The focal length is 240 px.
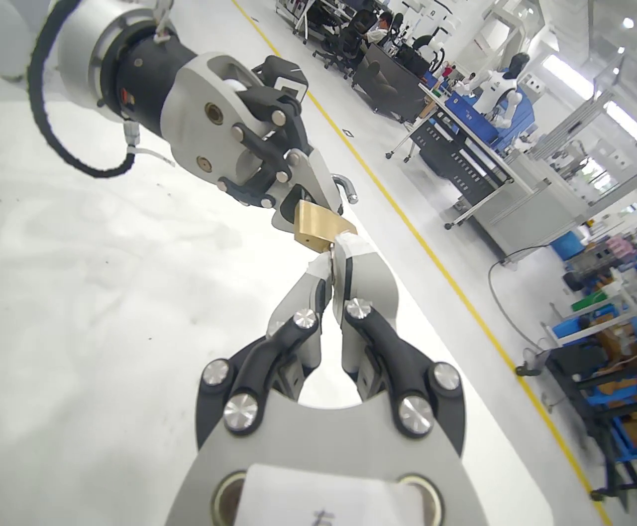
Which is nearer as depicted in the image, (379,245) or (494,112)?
(379,245)

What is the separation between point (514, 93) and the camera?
2.412m

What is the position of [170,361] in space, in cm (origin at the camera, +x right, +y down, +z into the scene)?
(-16.0, 11.8, 24.1)

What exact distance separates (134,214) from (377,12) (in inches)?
218.72

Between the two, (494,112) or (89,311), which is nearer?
(89,311)

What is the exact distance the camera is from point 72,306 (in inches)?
8.80

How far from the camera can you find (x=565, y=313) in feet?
9.456

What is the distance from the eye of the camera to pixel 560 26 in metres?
4.245

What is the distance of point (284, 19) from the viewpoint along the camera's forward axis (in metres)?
4.553

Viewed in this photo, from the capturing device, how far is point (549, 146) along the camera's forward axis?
81.52 inches

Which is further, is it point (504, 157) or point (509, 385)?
point (504, 157)

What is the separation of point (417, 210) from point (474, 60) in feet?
16.966

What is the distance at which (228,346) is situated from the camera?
27.6 centimetres

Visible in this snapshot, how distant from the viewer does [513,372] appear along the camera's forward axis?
5.481ft

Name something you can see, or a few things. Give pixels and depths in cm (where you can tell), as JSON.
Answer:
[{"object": "brass lock", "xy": [318, 230], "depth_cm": 15.1}, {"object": "key", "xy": [332, 253]}]

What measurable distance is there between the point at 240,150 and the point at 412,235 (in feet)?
6.973

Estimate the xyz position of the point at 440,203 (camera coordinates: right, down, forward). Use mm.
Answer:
(1457, -570, 2863)

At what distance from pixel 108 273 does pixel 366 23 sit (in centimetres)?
543.7
